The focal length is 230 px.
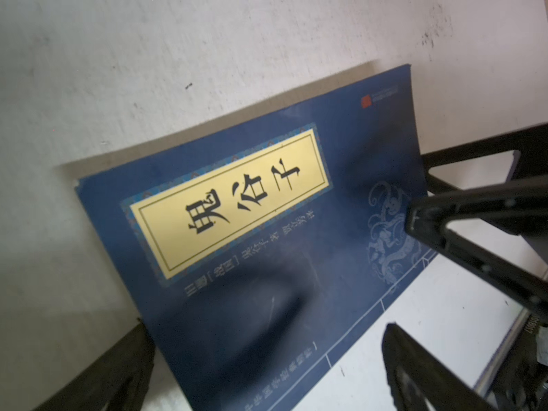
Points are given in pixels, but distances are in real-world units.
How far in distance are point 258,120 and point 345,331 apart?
0.381 feet

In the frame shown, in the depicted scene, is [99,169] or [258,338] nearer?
[99,169]

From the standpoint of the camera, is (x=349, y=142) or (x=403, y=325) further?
(x=403, y=325)

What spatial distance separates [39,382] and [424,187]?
21.9cm

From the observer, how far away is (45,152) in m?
0.081

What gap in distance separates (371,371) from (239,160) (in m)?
0.152

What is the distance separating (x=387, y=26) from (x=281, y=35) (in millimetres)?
97

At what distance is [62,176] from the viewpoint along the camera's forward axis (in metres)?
0.083

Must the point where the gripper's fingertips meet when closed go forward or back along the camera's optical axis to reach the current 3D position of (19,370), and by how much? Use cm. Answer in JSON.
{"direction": "back", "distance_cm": 1.8}

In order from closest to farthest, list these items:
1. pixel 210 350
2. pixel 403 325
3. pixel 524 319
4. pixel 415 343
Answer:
pixel 415 343
pixel 210 350
pixel 403 325
pixel 524 319

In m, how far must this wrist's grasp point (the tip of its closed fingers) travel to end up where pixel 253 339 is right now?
0.016

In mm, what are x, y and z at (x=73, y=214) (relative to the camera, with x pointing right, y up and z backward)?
(-76, -3, -85)

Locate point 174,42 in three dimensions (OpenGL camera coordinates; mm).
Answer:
(-44, 68, -101)

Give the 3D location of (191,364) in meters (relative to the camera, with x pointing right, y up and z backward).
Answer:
(-0.035, -0.063, -0.097)

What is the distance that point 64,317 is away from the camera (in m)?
0.083

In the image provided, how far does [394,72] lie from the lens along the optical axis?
14.3 cm

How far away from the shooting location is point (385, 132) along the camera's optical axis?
141 millimetres

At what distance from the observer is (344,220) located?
5.10 inches

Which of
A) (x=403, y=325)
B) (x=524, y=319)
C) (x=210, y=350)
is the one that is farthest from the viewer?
(x=524, y=319)

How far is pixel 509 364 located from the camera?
0.750ft

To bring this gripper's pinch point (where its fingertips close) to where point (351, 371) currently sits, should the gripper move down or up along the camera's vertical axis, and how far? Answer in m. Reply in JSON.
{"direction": "down", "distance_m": 0.046}

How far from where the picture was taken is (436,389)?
0.219ft

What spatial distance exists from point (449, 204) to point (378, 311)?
0.073 meters

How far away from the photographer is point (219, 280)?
0.100 meters

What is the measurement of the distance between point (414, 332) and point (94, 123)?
0.227 m

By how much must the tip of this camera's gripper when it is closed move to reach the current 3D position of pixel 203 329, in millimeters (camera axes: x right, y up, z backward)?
(-28, -1, -4)

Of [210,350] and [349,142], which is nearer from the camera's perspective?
[210,350]
